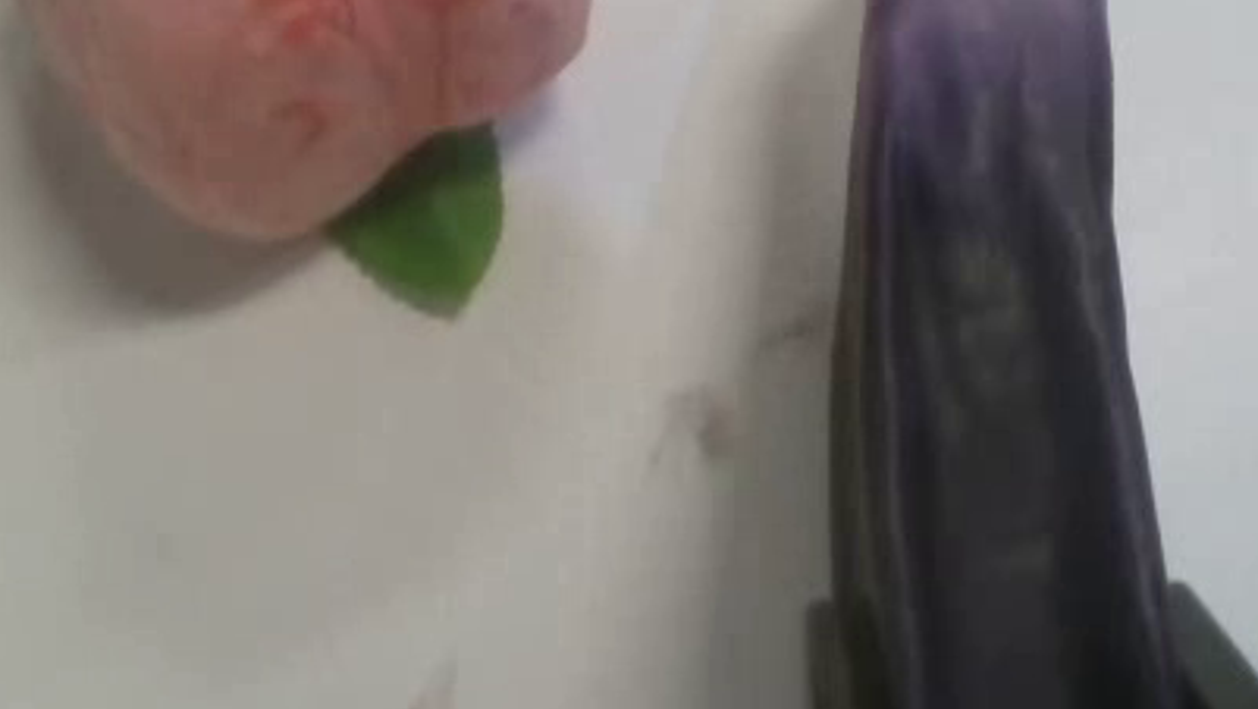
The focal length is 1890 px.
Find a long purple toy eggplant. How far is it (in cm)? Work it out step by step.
Pixel: (996, 538)
Endpoints: (837, 377), (1123, 339)
Size in pixels = √((1123 − 837)² + (377 − 339)²) = 289 px
Physical size ≈ 2.7 cm
Distance from the camera = focal length × physical size ÷ size in pixels = 1890 × 2.7 ÷ 289 = 17.7 cm
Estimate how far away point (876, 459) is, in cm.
17.4
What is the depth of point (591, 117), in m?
0.27
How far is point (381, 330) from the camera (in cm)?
25.8
